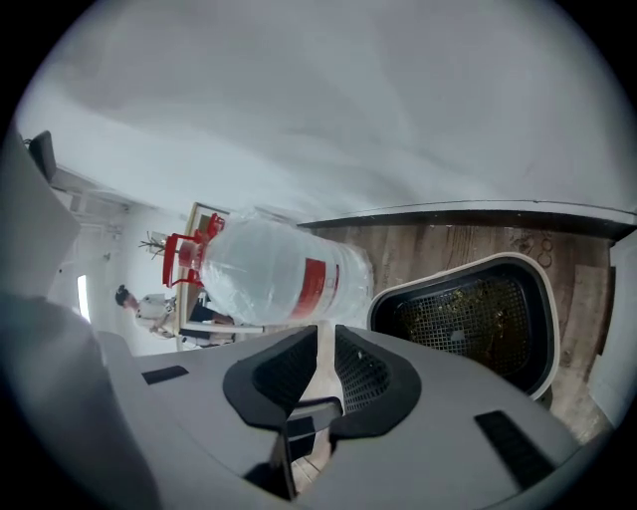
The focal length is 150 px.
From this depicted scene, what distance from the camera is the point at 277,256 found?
11.80 inches

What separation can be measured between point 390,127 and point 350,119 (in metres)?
0.048

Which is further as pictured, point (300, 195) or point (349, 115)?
point (300, 195)

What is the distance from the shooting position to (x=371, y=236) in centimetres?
49.2

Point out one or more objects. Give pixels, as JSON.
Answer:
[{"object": "container", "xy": [468, 320]}]

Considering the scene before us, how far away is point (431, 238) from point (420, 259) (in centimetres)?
5.9

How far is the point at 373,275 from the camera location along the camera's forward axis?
0.455 meters

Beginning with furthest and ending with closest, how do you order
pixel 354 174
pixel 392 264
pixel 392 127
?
pixel 392 264 → pixel 354 174 → pixel 392 127

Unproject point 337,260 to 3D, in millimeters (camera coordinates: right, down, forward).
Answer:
(40, 27, 395)

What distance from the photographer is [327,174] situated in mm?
284

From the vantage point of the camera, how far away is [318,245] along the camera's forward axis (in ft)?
1.246

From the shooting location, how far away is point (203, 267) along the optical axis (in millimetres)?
260

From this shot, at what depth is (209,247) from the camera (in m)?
0.265

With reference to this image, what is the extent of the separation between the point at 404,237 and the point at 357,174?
0.778 feet

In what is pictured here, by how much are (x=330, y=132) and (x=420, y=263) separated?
0.347 meters

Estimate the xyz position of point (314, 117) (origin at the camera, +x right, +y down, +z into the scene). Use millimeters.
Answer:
(-11, -167, 152)

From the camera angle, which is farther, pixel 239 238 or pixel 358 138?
pixel 239 238

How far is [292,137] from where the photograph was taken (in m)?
0.199
